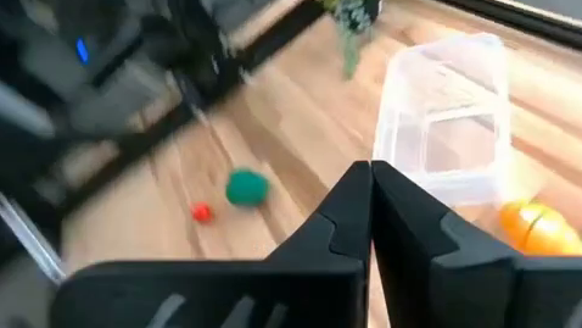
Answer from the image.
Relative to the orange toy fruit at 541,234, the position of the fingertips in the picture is higher.
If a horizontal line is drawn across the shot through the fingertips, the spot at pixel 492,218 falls below it.
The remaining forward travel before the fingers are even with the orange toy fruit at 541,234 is 16.5 cm.
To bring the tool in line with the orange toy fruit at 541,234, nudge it right.
